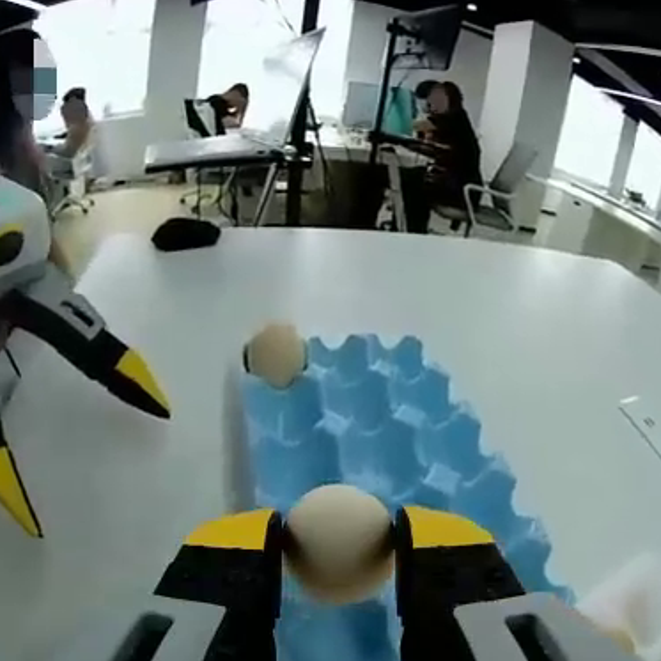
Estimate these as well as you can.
Any idea how wide the seated egg at x=277, y=353 is? (Unit: cm)
4.3
Find the depth of the seated egg at x=277, y=353. (Unit: cm)
24.3
What is the true 3D distance from the blue egg tray at x=385, y=429 to the held egg at x=337, y=539? (Unit: cm)
11.7
